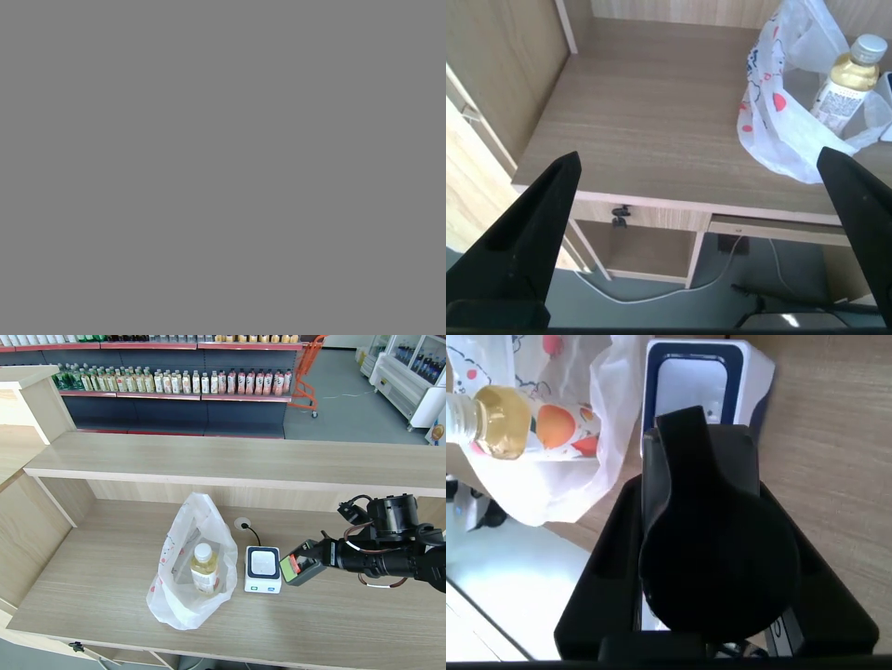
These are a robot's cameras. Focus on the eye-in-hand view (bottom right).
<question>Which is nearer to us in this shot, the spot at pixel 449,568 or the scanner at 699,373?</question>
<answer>That's the scanner at 699,373.</answer>
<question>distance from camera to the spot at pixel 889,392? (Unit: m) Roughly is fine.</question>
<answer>Estimated at 0.22 m.</answer>
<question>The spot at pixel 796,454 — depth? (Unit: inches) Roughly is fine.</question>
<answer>Its depth is about 10 in.</answer>
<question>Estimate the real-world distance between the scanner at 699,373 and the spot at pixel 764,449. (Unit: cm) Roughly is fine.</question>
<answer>Estimated: 9 cm.</answer>
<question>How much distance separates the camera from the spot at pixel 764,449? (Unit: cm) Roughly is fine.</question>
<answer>Close to 27 cm.</answer>
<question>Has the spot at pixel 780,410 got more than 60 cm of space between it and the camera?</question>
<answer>no</answer>
